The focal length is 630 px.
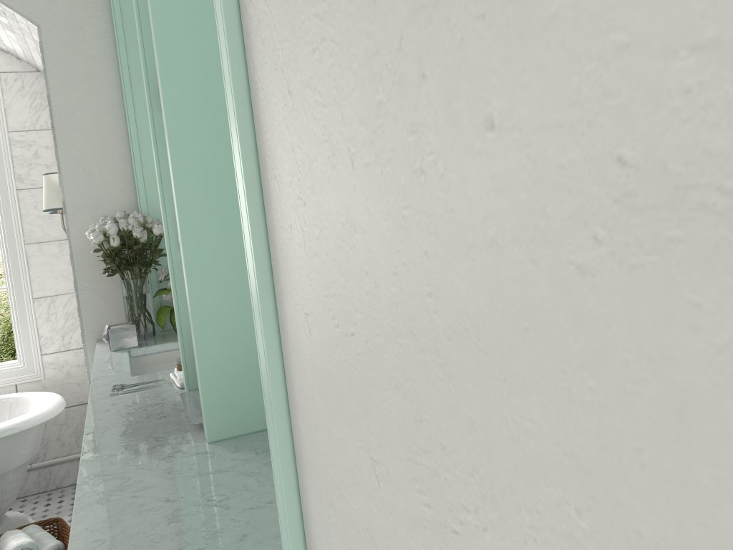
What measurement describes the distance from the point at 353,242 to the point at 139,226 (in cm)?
272

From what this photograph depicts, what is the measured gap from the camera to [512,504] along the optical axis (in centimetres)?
32

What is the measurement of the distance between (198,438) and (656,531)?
1491mm

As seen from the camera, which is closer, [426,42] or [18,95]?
[426,42]

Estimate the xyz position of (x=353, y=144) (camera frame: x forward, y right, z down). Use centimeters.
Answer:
(46, -1, -8)

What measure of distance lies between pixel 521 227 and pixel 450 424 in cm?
15

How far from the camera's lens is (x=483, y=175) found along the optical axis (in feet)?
1.02

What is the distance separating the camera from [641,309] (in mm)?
228

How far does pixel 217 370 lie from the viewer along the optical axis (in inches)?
60.7

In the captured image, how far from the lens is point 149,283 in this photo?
3320mm

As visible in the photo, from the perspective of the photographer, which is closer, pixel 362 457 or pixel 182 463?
pixel 362 457

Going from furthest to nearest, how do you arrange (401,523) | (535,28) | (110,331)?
(110,331), (401,523), (535,28)

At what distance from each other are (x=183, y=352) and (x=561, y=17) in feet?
6.10

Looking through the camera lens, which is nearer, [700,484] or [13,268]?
[700,484]

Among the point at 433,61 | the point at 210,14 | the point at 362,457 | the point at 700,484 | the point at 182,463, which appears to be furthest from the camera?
the point at 210,14

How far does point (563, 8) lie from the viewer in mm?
243

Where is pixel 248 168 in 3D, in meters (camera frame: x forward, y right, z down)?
(0.74, -0.14, -0.09)

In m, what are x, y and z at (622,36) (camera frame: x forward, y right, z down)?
(0.22, 0.09, -0.07)

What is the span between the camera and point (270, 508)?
3.79 feet

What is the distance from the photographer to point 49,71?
318 centimetres

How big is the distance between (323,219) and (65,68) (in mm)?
3170

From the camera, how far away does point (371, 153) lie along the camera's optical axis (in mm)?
434

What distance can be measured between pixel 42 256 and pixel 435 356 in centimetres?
447
